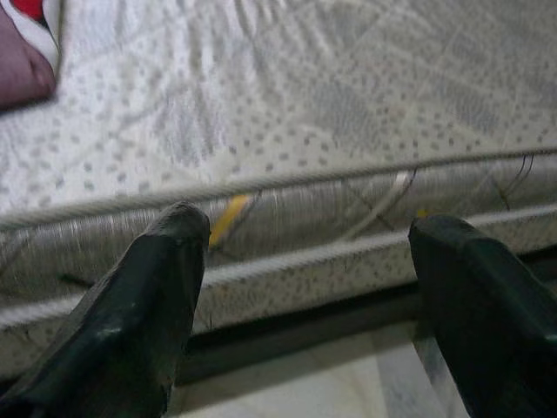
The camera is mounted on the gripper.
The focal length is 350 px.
pixel column 314, row 394 distance from lens (cm):
61
farther target (pixel column 16, row 331, pixel column 422, row 162):
pixel column 422, row 162
depth at pixel column 453, row 180 (cm):
34
